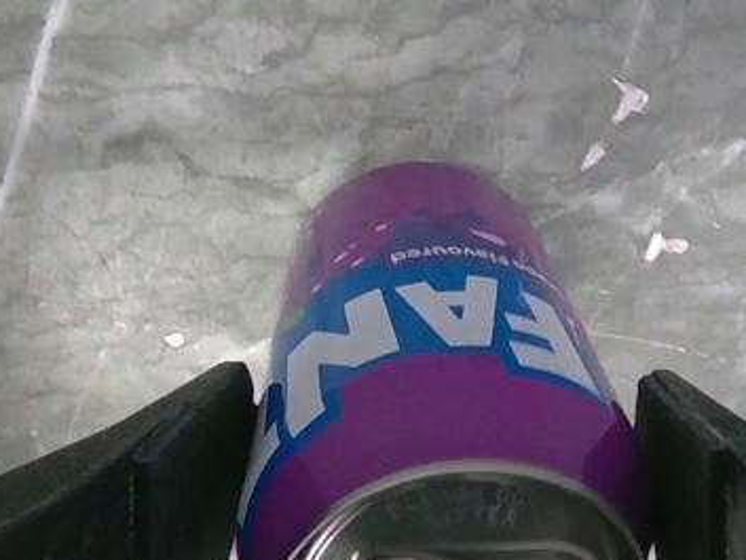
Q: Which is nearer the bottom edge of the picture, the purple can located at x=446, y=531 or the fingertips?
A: the purple can located at x=446, y=531
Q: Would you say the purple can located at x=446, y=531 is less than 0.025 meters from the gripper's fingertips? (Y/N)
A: N
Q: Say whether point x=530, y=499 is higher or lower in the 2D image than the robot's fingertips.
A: lower
